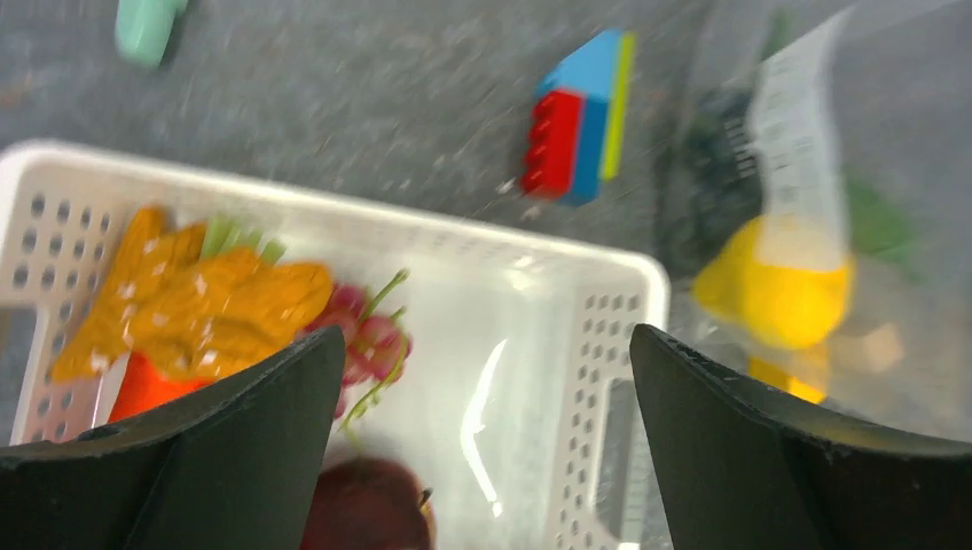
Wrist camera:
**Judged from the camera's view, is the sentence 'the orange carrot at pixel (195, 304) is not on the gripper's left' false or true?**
false

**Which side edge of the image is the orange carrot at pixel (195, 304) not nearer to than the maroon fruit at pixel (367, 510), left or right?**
right

